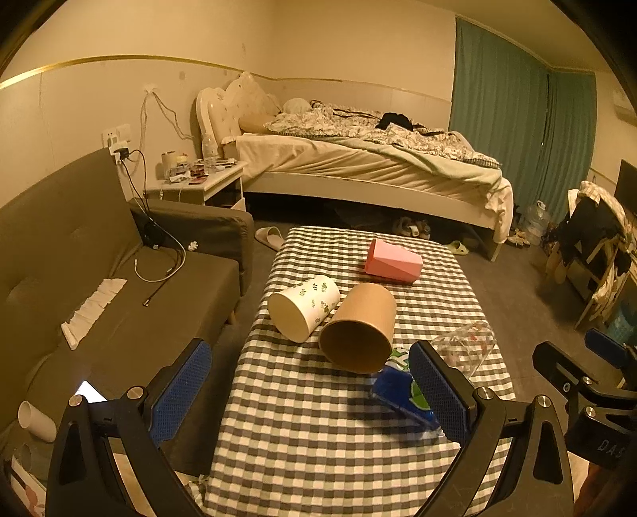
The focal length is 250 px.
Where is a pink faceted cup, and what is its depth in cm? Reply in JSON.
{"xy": [392, 261], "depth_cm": 40.1}
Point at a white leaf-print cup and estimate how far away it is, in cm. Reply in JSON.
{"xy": [305, 306], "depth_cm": 28.8}
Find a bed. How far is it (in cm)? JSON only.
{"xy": [358, 159], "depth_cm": 128.3}
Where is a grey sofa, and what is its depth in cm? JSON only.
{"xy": [100, 278], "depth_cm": 63.9}
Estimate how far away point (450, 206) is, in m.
1.302
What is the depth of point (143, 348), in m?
0.498
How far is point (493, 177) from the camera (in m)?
1.110
